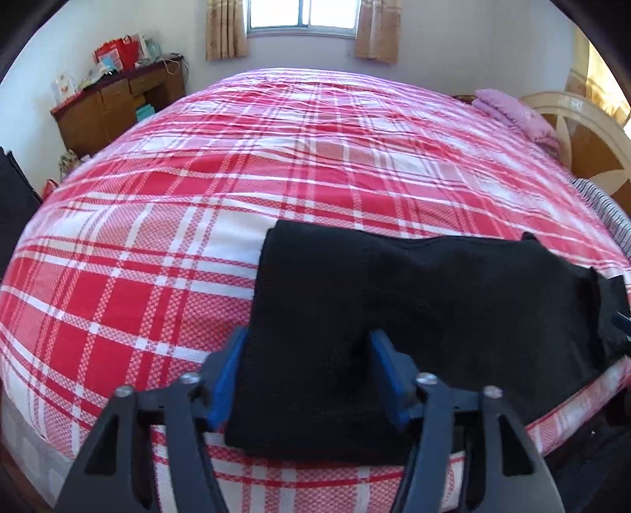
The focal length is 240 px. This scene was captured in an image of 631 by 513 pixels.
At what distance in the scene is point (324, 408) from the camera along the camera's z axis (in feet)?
0.298

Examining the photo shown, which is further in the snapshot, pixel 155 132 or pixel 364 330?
pixel 155 132

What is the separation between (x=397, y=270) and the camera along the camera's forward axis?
0.121 metres

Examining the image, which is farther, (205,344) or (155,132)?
(155,132)

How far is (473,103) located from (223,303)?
181.9 cm

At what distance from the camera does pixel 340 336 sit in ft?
0.345

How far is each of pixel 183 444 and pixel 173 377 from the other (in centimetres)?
6.2

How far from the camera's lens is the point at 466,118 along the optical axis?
602 mm

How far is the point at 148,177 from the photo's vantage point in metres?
0.188

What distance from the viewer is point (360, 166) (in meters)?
0.246

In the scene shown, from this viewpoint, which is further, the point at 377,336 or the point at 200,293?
the point at 200,293

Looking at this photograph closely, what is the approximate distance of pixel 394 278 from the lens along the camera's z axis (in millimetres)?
119

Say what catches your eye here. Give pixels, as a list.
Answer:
- pink pillow [513, 115]
- wooden desk [114, 99]
- headboard [584, 134]

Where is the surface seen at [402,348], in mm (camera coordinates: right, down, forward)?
(47, 39, 109)

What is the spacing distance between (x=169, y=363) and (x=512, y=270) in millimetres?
232

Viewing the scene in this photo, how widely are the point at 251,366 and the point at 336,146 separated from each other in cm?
25.7

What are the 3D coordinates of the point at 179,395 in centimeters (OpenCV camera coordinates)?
(-4.3, 4.2, 6.5)

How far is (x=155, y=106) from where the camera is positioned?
4.701 ft
